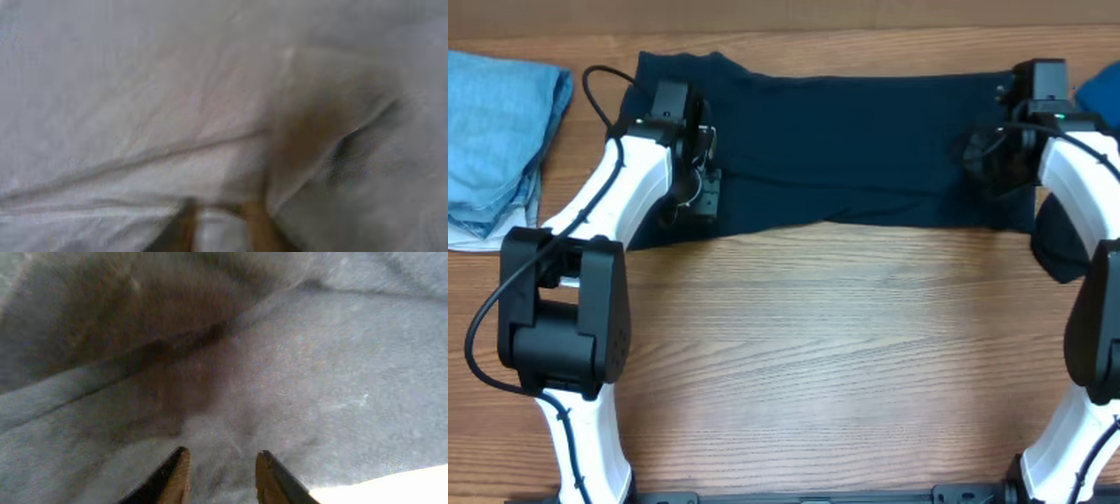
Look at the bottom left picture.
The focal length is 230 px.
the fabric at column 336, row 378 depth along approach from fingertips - 27 millimetres.
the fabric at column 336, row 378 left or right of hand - Right.
